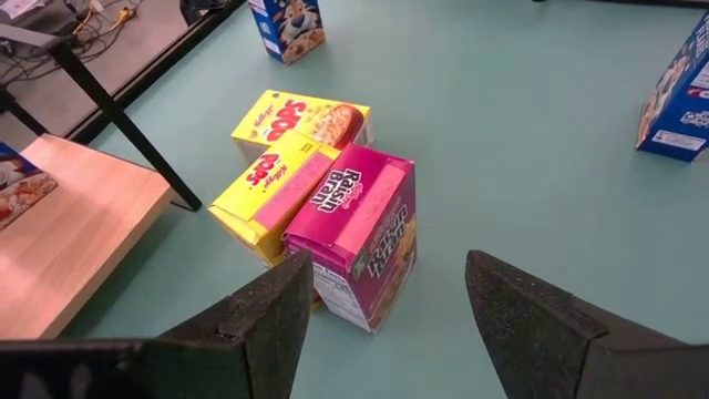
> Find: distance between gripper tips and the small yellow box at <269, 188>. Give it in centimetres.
It measures 10.9 centimetres.
